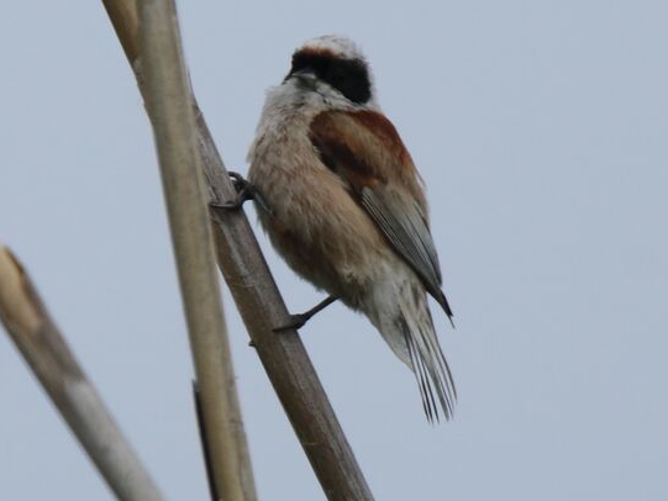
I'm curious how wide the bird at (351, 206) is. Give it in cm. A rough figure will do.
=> About 4cm across.
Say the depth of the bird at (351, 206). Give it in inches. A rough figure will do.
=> I'd estimate 24in.
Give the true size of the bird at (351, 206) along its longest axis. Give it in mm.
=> 100mm.
